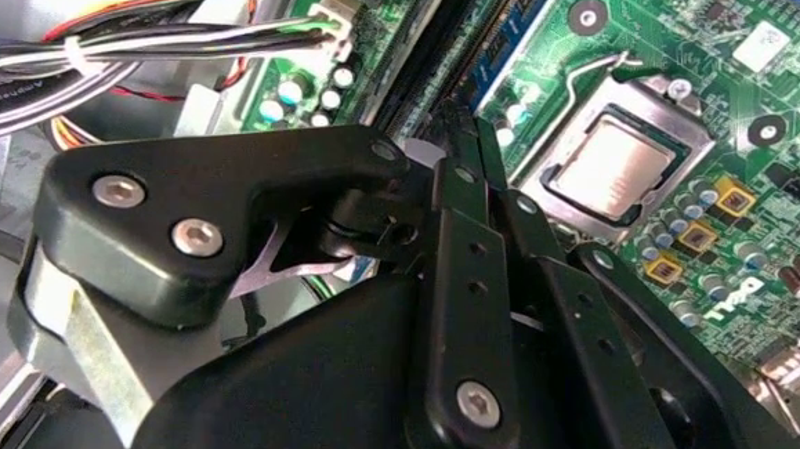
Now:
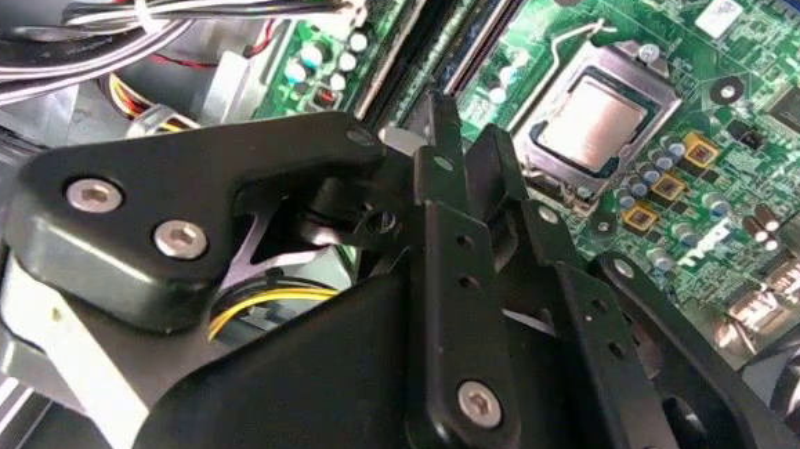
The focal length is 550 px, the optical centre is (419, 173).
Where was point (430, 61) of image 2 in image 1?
[427, 97]
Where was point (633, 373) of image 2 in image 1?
on the gripper
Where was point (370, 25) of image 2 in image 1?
[358, 56]
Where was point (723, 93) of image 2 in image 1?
[763, 133]
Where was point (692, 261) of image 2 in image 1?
[721, 315]
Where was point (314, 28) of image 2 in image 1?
[291, 61]
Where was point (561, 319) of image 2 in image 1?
on the gripper
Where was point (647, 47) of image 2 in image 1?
[677, 83]
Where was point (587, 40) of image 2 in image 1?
[608, 75]
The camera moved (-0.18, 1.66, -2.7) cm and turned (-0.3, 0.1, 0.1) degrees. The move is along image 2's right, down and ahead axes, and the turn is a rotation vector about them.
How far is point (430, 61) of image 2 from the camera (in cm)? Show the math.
In image 1: (427, 97)
Lens distortion: small
With the camera's turn undone = (427, 97) rotated by (0.3, -0.1, -0.1) degrees = (426, 94)
Disparity in y = 94 − 61 = 33 px
Pixels from centre = 94 − 173 = -79 px
Depth = (focal length × move down − pixels from centre × move ahead) / disparity = (550 × 1.66 − (-79) × (-2.7)) / 33 = (913 − 213.3) / 33 = 699.7 / 33 = 21.2 cm
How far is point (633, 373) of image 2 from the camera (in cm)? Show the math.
In image 1: it moves with the camera, so can't triangulate
Depth by eye ≈ 8.3 cm
